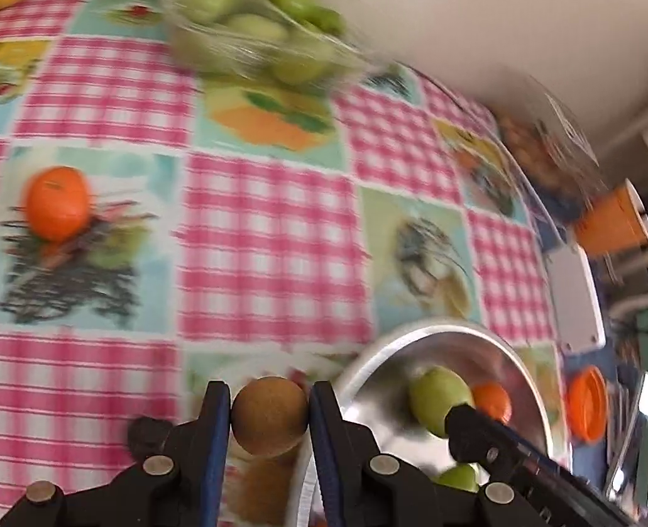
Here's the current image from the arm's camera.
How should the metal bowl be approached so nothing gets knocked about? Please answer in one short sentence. Come in slowly from above and avoid bumping its rim or the fruit inside.
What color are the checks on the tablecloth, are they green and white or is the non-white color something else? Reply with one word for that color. Pink
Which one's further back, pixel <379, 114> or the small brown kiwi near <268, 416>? pixel <379, 114>
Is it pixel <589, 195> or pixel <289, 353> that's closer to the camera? pixel <289, 353>
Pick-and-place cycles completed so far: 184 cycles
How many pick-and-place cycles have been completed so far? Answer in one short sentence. So far, 184 cycles have been completed.
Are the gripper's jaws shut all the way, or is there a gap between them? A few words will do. Partly open, around an object
